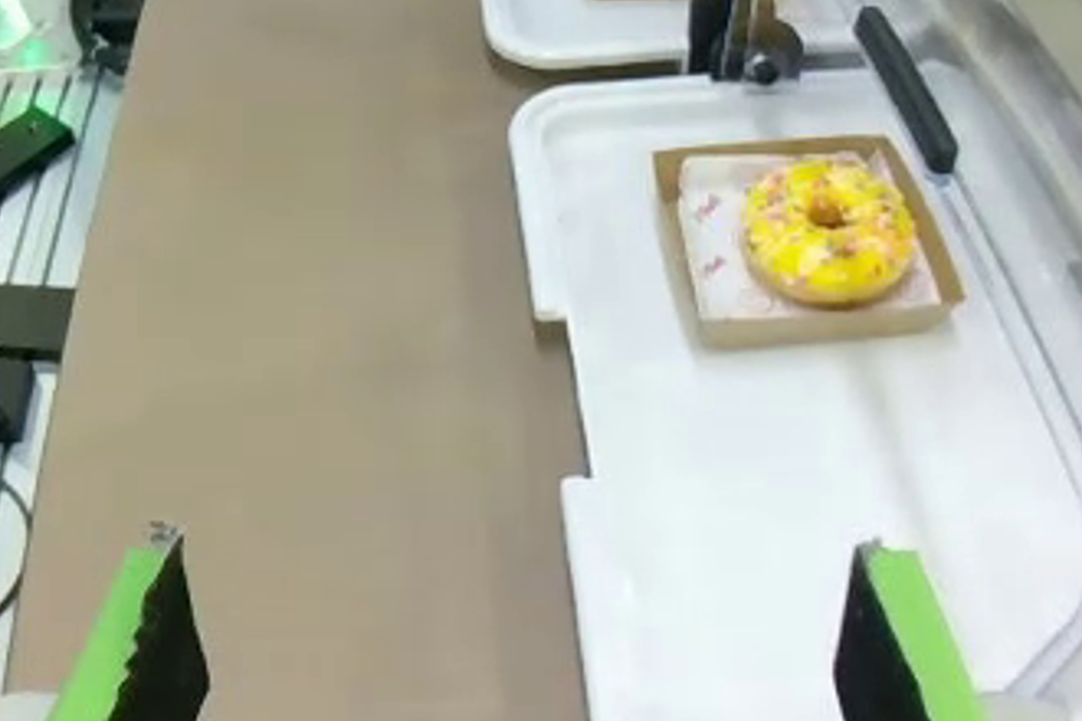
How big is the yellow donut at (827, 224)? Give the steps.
Real size ≈ 9.1 cm
Edge pixels: (745, 232), (913, 232)
Size in the image = 913 - 745 = 168 px
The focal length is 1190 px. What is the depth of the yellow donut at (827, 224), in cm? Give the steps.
Distance = focal length · real size / size in the image = 1190 · 9.1 / 168 = 64.5 cm
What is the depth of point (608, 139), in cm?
69.9
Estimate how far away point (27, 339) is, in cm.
80.7
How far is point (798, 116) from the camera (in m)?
0.694
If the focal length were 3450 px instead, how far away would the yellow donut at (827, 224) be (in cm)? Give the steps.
Distance = focal length · real size / size in the image = 3450 · 9.1 / 168 = 186.9 cm
